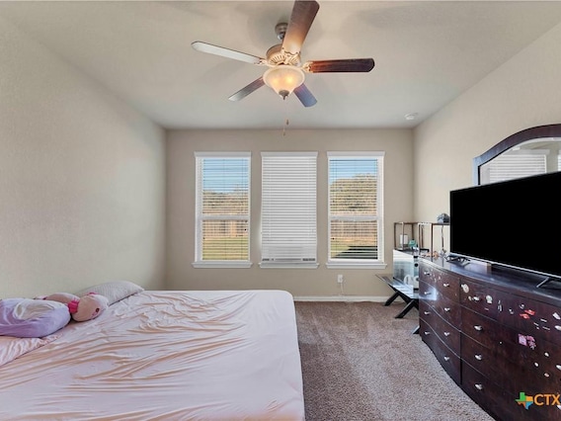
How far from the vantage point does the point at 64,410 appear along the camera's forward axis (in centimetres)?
102

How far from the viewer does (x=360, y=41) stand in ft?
6.27

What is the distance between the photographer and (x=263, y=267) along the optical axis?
157 inches

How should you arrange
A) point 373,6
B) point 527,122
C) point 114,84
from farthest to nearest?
point 114,84
point 527,122
point 373,6

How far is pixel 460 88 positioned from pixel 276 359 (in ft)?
10.4

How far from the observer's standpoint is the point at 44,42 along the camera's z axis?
200cm

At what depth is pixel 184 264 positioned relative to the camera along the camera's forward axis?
13.3ft

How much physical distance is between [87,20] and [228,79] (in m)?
1.11

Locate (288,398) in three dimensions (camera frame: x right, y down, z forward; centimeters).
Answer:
(4, 81, 106)

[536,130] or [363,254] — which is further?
[363,254]

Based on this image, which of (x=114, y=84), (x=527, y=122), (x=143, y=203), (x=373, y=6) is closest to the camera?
(x=373, y=6)

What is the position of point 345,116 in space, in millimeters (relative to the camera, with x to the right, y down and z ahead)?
(898, -1305, 3413)

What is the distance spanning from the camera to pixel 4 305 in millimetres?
1634

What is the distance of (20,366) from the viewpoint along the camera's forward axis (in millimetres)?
1344

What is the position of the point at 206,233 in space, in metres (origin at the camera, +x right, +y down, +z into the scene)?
(-1.22, 0.39, 4.14)

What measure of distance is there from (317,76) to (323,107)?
73cm

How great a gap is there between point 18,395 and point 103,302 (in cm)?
99

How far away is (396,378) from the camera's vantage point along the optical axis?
2.07 meters

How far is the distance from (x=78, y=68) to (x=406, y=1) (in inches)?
111

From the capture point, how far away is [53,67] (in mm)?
2134

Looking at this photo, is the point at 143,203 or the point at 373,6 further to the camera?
the point at 143,203

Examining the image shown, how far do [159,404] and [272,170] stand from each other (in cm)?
334
